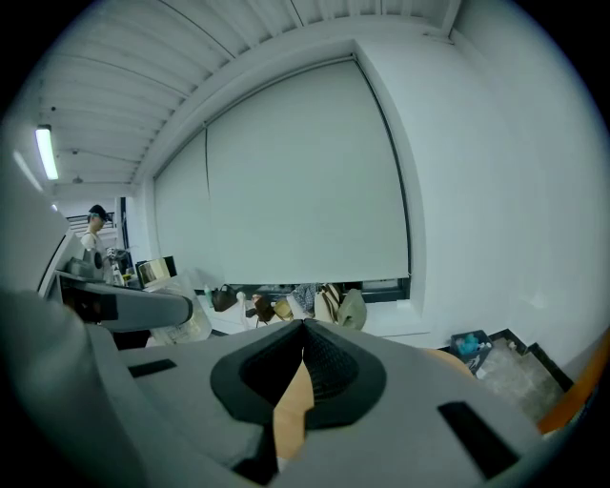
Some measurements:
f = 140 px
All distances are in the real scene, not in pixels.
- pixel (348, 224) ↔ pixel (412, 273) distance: 59.4 cm
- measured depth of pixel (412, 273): 89.9 cm
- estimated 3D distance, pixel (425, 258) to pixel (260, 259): 123.0 cm
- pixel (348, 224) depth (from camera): 99.5 cm
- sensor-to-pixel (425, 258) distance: 69.2 cm
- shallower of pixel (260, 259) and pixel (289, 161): Pixel (289, 161)
